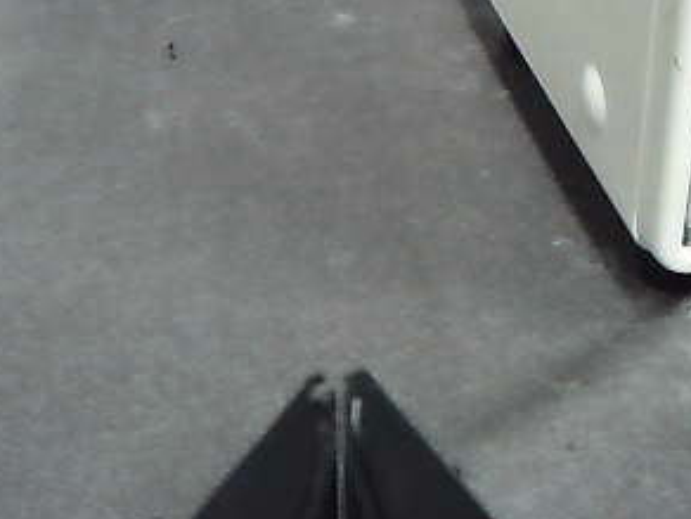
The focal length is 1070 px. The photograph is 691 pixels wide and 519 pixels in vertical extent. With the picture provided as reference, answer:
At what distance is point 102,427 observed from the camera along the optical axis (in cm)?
28.8

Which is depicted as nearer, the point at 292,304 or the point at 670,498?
the point at 670,498

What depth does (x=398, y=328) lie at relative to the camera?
0.310m

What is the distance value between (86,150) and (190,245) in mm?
78

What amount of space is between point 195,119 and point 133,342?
0.406ft

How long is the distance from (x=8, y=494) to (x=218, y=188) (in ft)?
0.439

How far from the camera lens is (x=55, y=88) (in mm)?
436

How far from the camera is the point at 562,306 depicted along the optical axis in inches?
12.29

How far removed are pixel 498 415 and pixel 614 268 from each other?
0.070 metres

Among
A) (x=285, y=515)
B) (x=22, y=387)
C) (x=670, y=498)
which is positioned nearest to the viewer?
(x=285, y=515)

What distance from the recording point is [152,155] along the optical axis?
392 millimetres

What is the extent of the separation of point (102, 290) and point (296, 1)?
0.683 feet

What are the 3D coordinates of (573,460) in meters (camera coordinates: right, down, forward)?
(0.055, 0.049, 0.268)

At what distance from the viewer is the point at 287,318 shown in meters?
0.317

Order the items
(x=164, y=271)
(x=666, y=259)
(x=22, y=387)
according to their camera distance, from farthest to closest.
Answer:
(x=164, y=271) → (x=22, y=387) → (x=666, y=259)

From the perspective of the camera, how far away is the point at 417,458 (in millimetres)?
99

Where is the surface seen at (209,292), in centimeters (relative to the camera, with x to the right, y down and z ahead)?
(-4.1, 1.0, 32.8)

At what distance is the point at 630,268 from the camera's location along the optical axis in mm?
323

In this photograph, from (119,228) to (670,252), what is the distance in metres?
0.177

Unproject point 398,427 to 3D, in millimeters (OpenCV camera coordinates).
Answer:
(5, 16, 104)

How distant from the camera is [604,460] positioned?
0.268 metres

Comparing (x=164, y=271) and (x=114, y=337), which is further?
(x=164, y=271)

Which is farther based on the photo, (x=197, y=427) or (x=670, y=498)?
(x=197, y=427)
